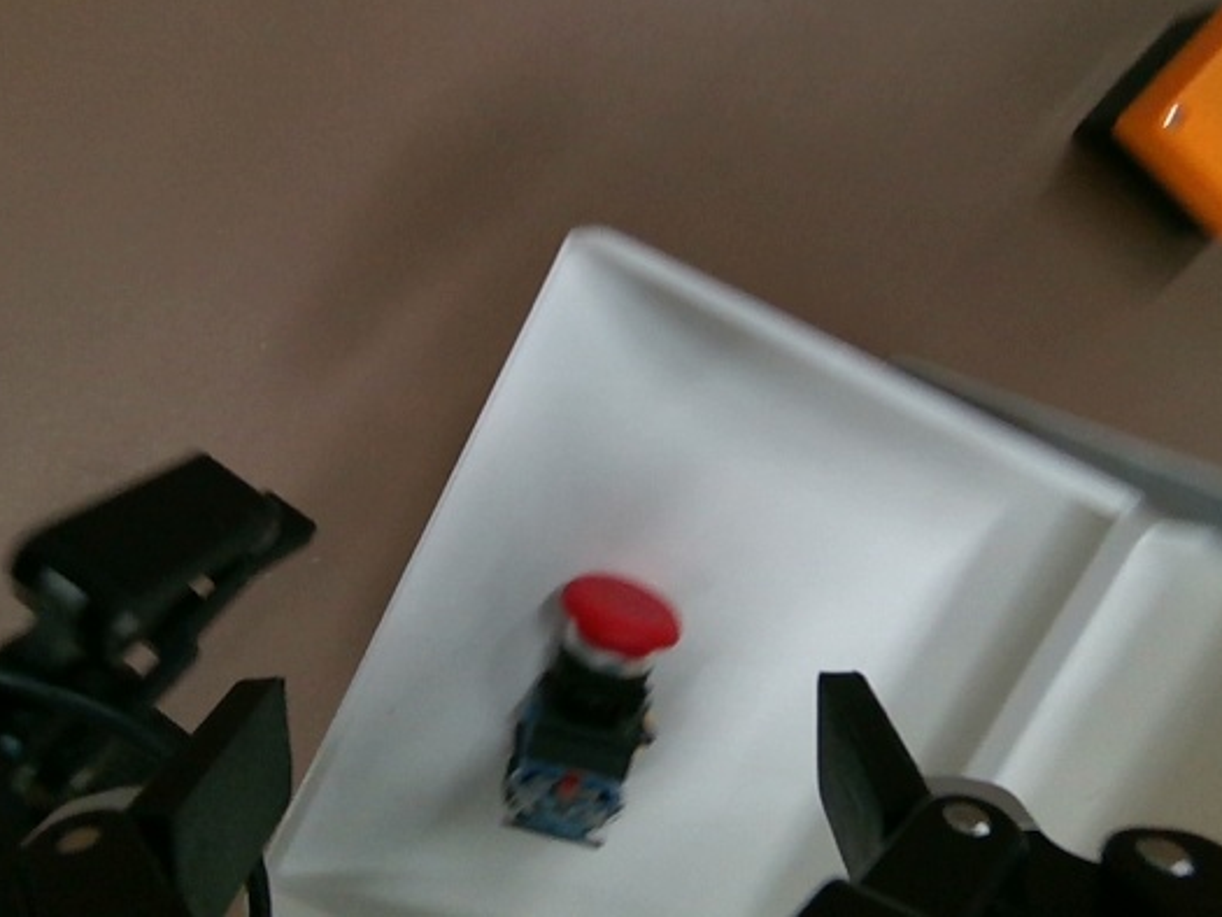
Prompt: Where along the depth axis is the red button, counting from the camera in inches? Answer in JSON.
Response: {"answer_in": 11.9}

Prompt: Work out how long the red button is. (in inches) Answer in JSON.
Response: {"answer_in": 1.7}

